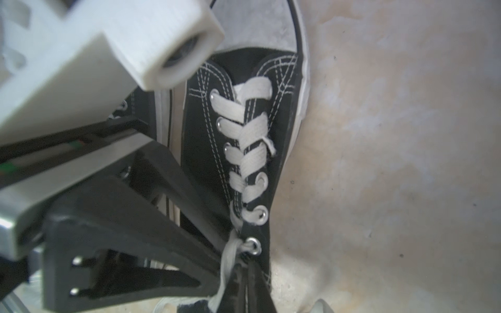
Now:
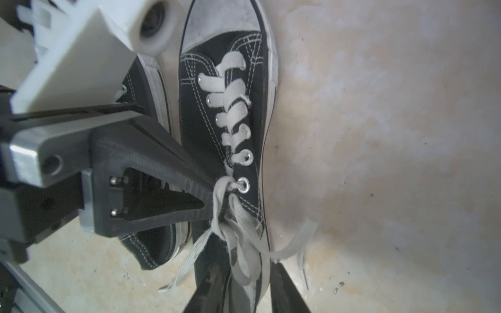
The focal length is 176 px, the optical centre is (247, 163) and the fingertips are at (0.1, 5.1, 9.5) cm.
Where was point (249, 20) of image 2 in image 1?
[285, 37]
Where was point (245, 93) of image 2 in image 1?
[267, 132]
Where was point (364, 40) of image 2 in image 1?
[411, 68]
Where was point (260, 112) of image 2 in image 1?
[283, 152]
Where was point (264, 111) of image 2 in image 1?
[285, 150]
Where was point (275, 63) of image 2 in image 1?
[306, 94]
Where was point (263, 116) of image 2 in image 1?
[283, 156]
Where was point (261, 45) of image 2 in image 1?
[294, 71]
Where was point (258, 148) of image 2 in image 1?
[272, 193]
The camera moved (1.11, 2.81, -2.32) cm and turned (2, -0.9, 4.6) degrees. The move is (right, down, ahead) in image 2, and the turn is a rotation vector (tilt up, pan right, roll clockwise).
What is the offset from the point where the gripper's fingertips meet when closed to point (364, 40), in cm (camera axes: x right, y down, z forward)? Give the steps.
Same point in image 1: (411, 68)
Lens distortion: small
Without the rotation = (411, 68) rotated by (-2, 0.9, -4.6) degrees = (405, 62)
Shift in x = 405 - 364 = 41 px
Pixels from centre = 405 - 247 = 158 px
Depth = (focal length · move right - pixels from centre · move ahead) / shift = (176 · 1.11 - 158 · (-2.32)) / 41 = (195.36 - (-366.56)) / 41 = 561.92 / 41 = 13.7 cm
Right of the camera ≈ 9.2 cm
Down from the camera ≈ -9.0 cm
From the fingertips = (right, down, depth) - fingertips = (9.2, -9.0, 13.7) - (0.1, 5.1, 9.5) = (9.1, -14.1, 4.2) cm
Would closing now pinch that exact spot? no
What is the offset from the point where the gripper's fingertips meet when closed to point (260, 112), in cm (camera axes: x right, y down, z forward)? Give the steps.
Same point in image 1: (283, 152)
Lens distortion: small
Without the rotation = (283, 152) rotated by (-2, 0.9, -4.6) degrees = (285, 155)
Shift in y = 155 - 112 = 43 px
Pixels from centre = 155 - 163 = -8 px
Depth = (focal length · move down - pixels from centre · move ahead) / shift = (176 · 2.81 - (-8) · (-2.32)) / 43 = (494.56 - 18.56) / 43 = 476 / 43 = 11.1 cm
Right of the camera ≈ 0.8 cm
Down from the camera ≈ -3.0 cm
From the fingertips = (right, down, depth) - fingertips = (0.8, -3.0, 11.1) - (0.1, 5.1, 9.5) = (0.7, -8.1, 1.6) cm
Would closing now pinch that exact spot? no
